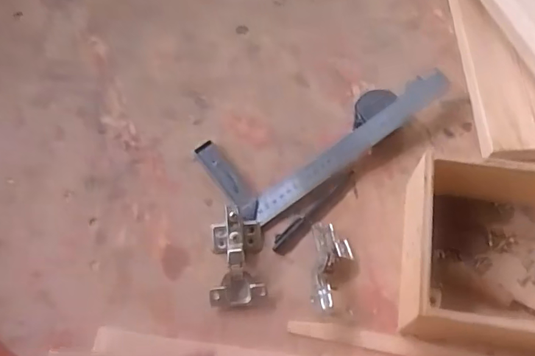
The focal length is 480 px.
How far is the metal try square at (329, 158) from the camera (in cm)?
58.1
